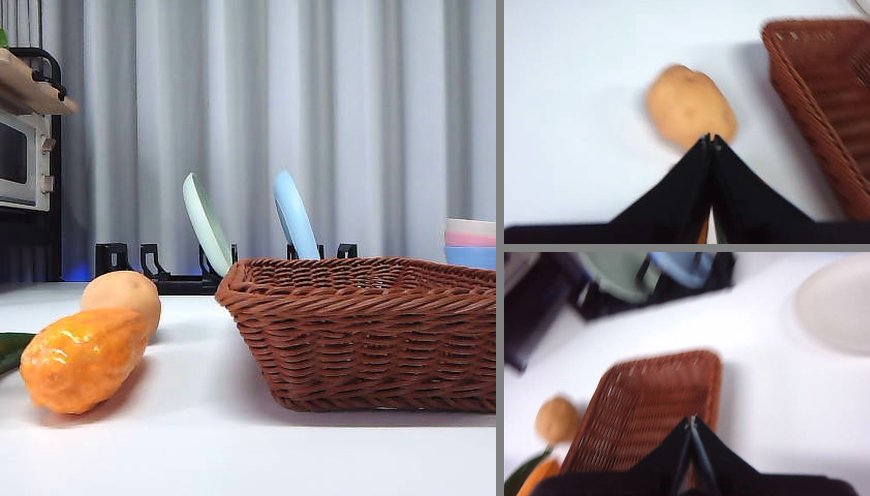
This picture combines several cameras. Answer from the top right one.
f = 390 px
(1) Estimate the left/right move needed to align the gripper with the potato at (688, 107). (in cm)
Solution: 1.8 left
(2) how far is the potato at (688, 107) in front of gripper along the direction its pointing
(in cm) Just the number.
Solution: 17.8
